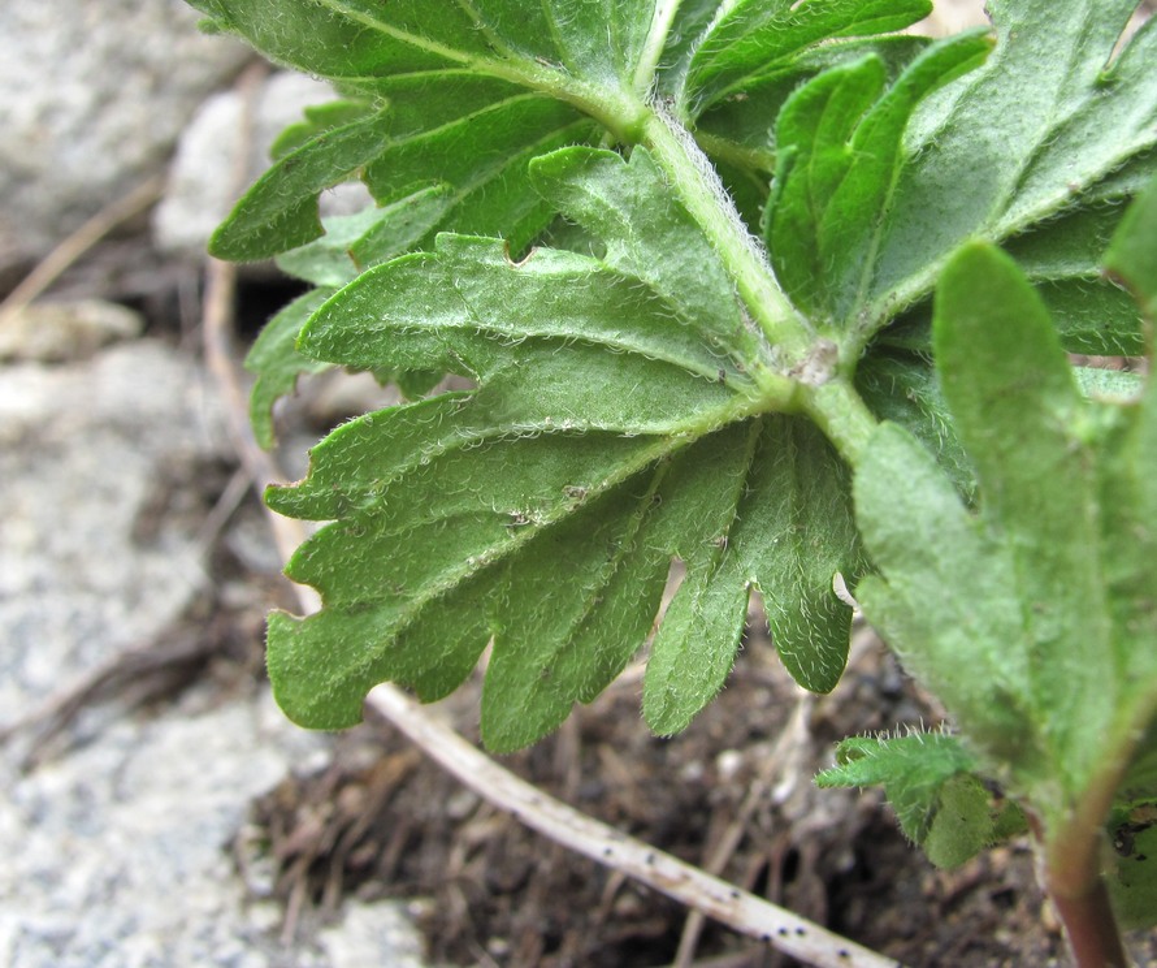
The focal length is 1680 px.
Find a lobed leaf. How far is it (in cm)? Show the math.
Position in the image: (559, 476)
Edge pixels: (278, 685), (752, 341)
Span in pixels = √((752 - 278)² + (685 - 341)²) = 586 px
True span ≈ 2.8 cm
Distance = focal length × true span / span in pixels = 1680 × 2.8 / 586 = 8.0 cm
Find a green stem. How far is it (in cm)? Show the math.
Position in the image: (765, 297)
Edge pixels: (653, 112), (858, 458)
Span in pixels = √((858 - 653)² + (458 - 112)²) = 402 px
True span ≈ 1.9 cm
Distance = focal length × true span / span in pixels = 1680 × 1.9 / 402 = 7.9 cm
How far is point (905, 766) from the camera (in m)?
0.07
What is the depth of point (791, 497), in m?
0.08
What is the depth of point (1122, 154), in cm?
7.9
